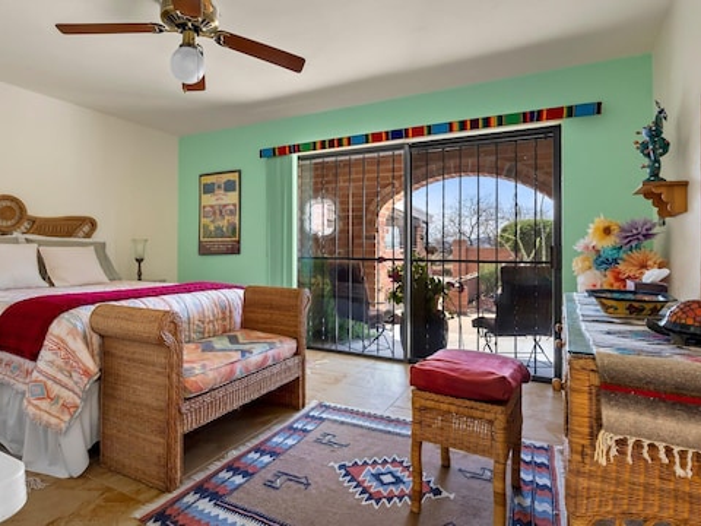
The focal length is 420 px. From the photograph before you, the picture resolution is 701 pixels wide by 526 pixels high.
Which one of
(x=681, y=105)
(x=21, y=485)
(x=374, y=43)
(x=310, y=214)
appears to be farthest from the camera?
(x=310, y=214)

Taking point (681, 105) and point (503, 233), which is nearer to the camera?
point (681, 105)

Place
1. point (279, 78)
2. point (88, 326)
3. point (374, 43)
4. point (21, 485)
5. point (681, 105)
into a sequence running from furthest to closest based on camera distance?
point (279, 78) → point (374, 43) → point (681, 105) → point (88, 326) → point (21, 485)

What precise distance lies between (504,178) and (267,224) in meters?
2.33

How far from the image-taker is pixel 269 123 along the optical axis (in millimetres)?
4460

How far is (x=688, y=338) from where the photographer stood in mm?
1106

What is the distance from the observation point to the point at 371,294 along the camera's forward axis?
14.1 ft

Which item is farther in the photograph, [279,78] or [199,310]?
[279,78]

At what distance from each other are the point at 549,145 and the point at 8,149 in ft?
14.8

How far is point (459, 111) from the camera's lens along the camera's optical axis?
367cm

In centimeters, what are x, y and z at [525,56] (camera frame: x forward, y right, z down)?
(313, 123, -148)

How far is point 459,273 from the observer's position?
3891mm

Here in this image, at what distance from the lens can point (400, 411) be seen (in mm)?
2782

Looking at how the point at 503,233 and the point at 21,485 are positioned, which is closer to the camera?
the point at 21,485

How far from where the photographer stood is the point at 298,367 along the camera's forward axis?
2.73 meters

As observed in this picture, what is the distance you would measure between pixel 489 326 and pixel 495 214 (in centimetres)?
98

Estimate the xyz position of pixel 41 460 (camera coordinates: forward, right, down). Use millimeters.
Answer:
(1903, -1489, 952)

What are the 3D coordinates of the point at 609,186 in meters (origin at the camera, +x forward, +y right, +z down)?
(3.26, 1.88, -0.56)

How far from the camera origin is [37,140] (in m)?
3.57

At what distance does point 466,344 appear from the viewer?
3971mm

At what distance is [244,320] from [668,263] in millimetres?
2565

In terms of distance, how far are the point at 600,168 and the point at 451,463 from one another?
244 centimetres

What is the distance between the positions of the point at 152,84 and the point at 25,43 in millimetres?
919
